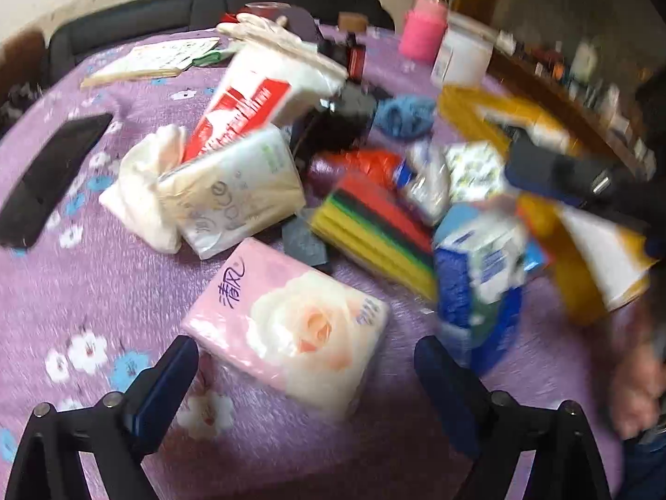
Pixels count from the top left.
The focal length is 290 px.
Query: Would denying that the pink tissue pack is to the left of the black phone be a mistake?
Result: no
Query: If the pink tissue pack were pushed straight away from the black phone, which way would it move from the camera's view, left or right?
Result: right
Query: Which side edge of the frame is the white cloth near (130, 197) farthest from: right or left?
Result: right
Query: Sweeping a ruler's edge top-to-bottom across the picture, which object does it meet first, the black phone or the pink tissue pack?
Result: the black phone
